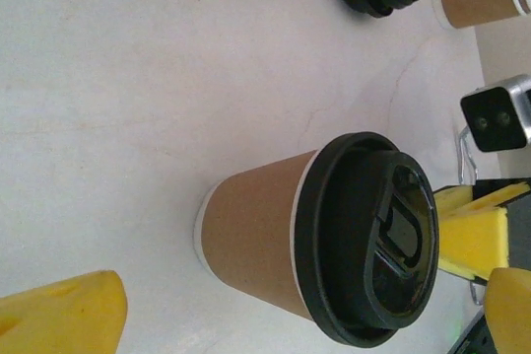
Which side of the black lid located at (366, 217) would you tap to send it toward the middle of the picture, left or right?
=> right
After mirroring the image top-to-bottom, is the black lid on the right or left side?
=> right
